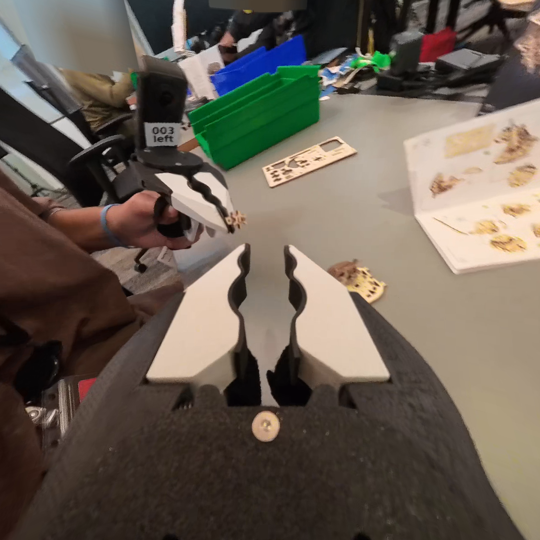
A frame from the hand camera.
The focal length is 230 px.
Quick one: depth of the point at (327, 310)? ~8.5 centimeters.
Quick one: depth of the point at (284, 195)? ~39.7 centimeters.
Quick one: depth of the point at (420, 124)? ~40.4 centimeters.
